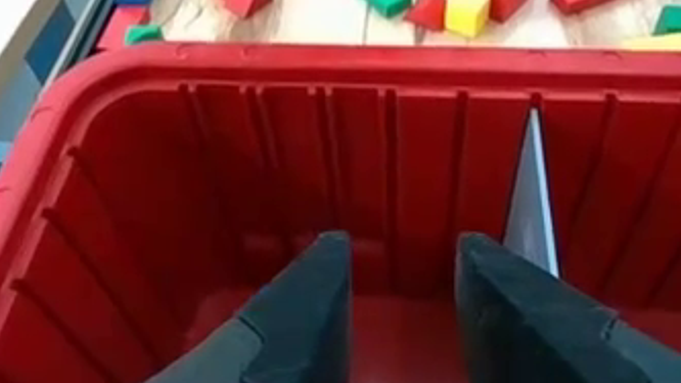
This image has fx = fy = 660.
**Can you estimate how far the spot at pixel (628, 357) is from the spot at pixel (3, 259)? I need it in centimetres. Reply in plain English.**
In the real scene, the spot at pixel (3, 259) and the spot at pixel (628, 357) are separated by 23.9 cm, point to point.

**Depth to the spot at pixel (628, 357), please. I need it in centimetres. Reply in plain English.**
From the viewpoint of this photo, the spot at pixel (628, 357) is 6.6 cm away.

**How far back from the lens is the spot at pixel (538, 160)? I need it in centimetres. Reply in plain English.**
From the viewpoint of this photo, the spot at pixel (538, 160) is 27.8 cm away.

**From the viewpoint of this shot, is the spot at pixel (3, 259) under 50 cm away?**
Yes

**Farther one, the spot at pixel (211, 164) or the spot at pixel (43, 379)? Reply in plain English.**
Between the spot at pixel (43, 379) and the spot at pixel (211, 164), the one that lies farther from the camera is the spot at pixel (211, 164).

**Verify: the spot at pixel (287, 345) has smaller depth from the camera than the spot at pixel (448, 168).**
Yes

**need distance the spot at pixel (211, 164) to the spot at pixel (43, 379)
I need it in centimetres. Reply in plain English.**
Measured in 3D, the distance from the spot at pixel (211, 164) to the spot at pixel (43, 379) is 12.4 cm.

